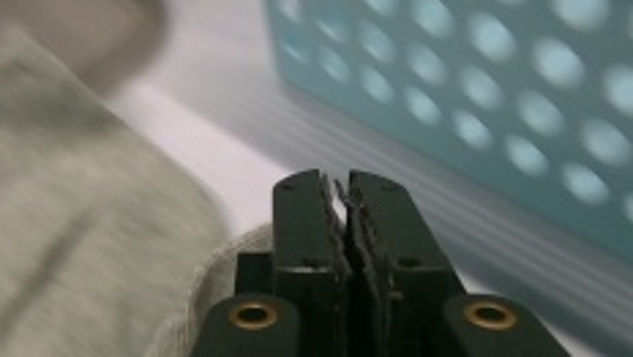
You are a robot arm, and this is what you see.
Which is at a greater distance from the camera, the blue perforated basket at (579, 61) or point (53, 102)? Point (53, 102)
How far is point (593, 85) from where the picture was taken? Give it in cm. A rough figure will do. About 12 centimeters
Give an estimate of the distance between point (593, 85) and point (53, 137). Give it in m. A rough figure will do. About 0.15 meters
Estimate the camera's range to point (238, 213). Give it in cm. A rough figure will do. About 17 centimeters
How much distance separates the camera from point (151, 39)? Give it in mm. About 219 millimeters
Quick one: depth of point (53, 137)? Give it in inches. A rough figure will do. About 7 inches
